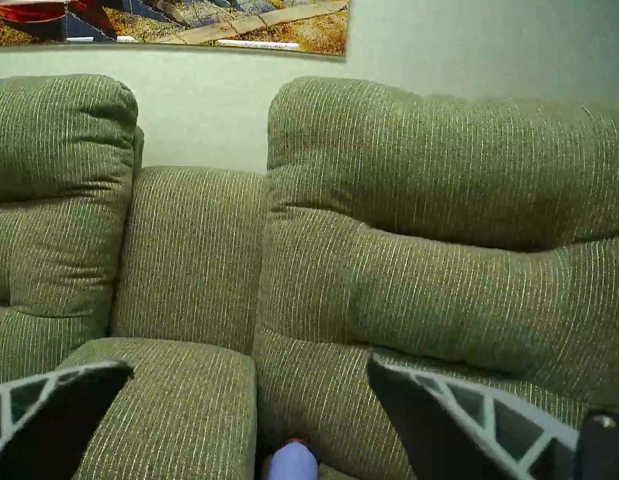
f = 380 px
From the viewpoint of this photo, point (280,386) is 63.3 cm away.
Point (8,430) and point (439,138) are 65.1 cm apart.
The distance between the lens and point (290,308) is 65.2 cm.
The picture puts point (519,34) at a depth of 103.4 cm.
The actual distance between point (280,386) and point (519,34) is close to 110.6 cm.
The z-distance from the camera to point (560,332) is 53.0 cm.
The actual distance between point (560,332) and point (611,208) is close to 19.7 cm.
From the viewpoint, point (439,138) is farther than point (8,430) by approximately 56.5 cm.
